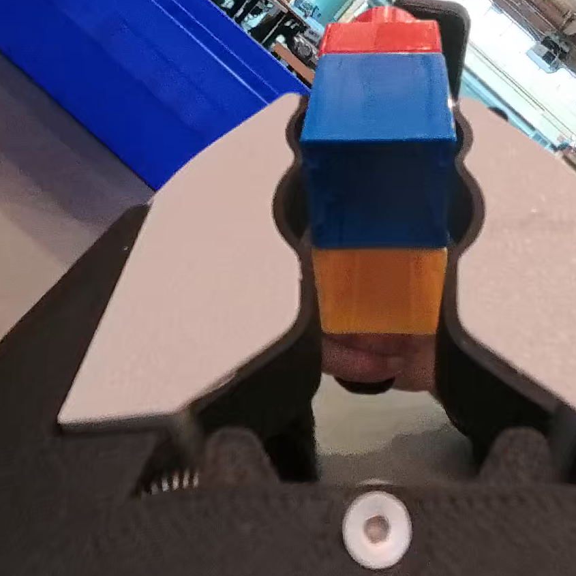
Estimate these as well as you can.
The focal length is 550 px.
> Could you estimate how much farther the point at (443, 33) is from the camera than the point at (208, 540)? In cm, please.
19.8
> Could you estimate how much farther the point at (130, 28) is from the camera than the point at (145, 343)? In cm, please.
27.4
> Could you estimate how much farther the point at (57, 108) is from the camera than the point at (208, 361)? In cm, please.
31.8
